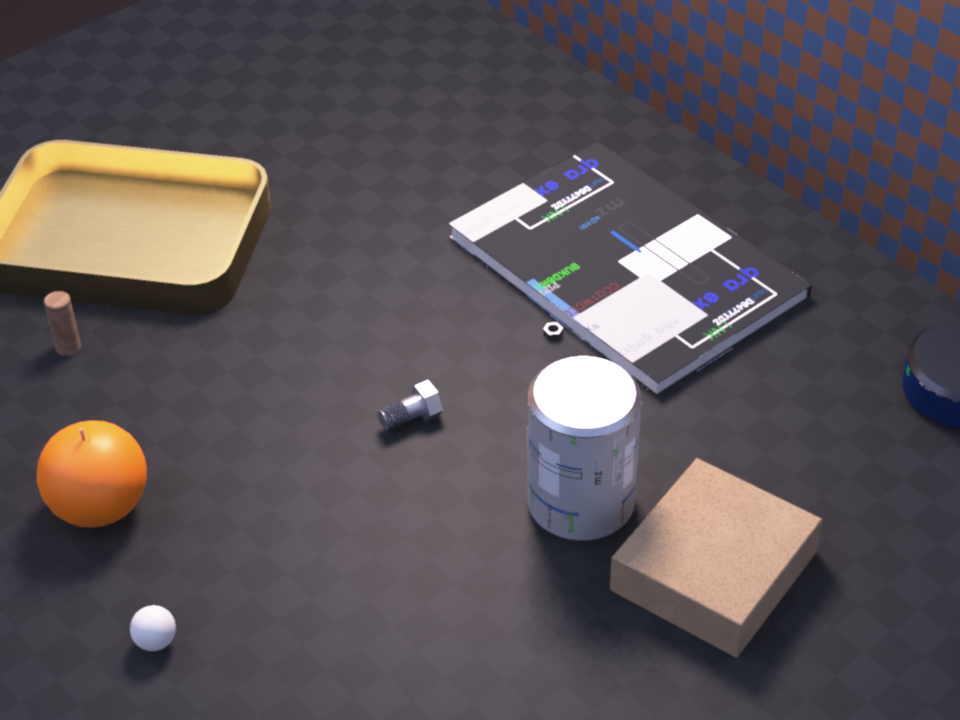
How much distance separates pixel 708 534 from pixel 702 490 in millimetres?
39

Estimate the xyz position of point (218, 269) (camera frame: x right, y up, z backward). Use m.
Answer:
(-0.208, 0.072, -1.416)

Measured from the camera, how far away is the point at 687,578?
1142 mm

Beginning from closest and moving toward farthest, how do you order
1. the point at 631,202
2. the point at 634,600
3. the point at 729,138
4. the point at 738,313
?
the point at 634,600 < the point at 738,313 < the point at 631,202 < the point at 729,138

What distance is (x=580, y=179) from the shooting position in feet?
4.830

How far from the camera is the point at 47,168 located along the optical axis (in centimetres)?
150.5

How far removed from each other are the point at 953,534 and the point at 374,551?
0.393 metres

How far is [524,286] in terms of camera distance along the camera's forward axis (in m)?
1.389

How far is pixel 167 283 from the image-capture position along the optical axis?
4.469ft

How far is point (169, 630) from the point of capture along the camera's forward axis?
113.7cm

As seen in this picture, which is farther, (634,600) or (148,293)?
(148,293)

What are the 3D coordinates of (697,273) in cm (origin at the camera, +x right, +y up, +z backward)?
(16.9, 6.7, -138.5)

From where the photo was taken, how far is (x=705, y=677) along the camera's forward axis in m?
1.128

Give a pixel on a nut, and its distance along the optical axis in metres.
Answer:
(553,334), 1.350 metres

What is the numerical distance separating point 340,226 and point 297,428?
0.229m

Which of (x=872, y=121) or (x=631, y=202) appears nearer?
(x=631, y=202)

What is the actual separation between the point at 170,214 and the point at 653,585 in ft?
1.818

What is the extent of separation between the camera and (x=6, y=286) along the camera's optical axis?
1397 millimetres

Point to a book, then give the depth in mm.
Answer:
(630, 266), 1392 mm
